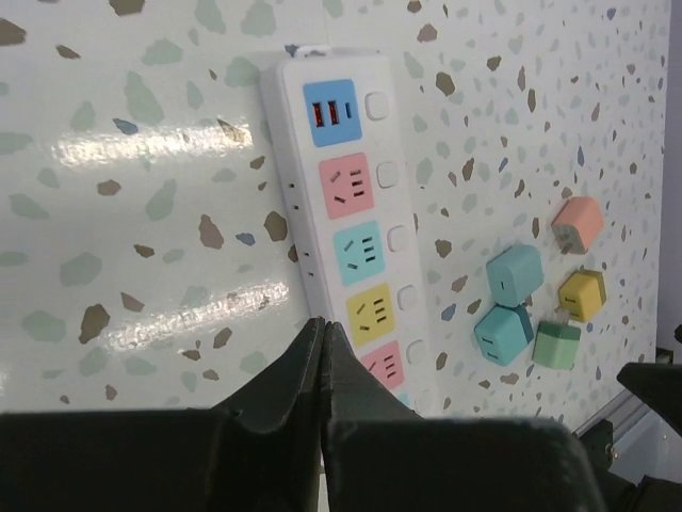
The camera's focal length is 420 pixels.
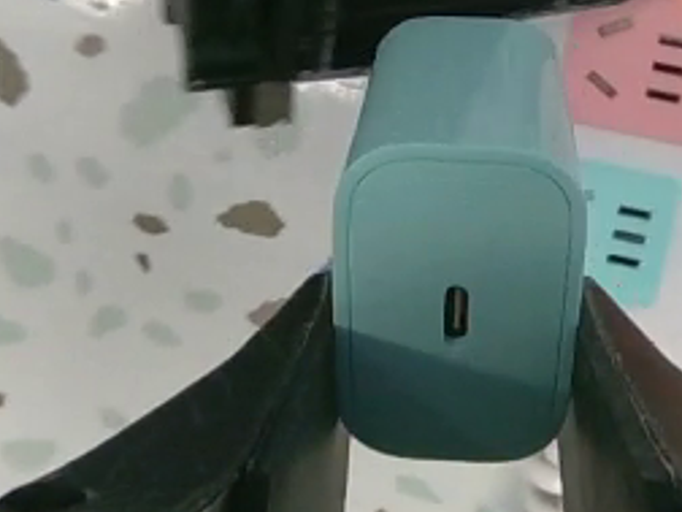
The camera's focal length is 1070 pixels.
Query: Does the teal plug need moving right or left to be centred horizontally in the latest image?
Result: Left
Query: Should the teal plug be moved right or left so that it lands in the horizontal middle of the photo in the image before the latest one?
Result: Left
